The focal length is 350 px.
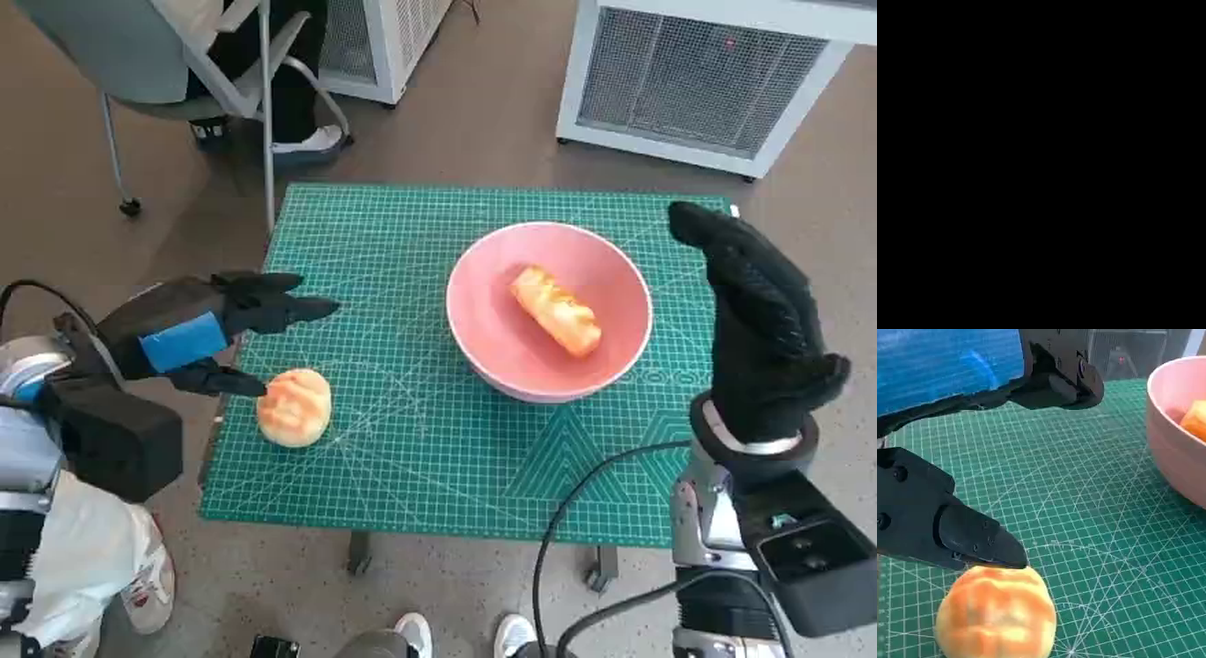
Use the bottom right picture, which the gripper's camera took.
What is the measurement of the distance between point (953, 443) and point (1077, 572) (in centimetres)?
19.8

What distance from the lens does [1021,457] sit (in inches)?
14.39

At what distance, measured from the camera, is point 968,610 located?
190 mm

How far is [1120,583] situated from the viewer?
27.0 centimetres

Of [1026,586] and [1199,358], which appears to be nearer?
[1026,586]

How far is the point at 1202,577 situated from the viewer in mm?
279

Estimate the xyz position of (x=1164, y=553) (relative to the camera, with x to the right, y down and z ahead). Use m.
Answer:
(0.103, 0.050, 0.293)

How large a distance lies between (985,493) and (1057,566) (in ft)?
0.330

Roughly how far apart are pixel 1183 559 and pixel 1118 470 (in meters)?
0.113

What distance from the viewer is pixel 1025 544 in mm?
288

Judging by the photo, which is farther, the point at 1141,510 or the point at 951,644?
the point at 1141,510

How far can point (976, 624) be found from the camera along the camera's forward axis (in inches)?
7.31

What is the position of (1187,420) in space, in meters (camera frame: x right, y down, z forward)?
(0.137, -0.068, 0.324)

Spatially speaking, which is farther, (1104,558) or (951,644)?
(1104,558)

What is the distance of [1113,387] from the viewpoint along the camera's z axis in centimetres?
49.1

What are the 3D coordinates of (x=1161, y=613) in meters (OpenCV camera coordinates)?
(0.087, 0.087, 0.255)

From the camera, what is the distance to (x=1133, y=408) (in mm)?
453

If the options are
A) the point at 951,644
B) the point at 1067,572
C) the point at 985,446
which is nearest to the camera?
the point at 951,644

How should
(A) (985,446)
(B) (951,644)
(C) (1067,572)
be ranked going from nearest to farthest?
(B) (951,644) < (C) (1067,572) < (A) (985,446)

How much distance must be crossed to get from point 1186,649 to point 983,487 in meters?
0.212

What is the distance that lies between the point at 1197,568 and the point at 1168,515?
0.057 metres

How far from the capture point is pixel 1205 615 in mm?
256

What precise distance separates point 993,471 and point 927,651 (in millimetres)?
178
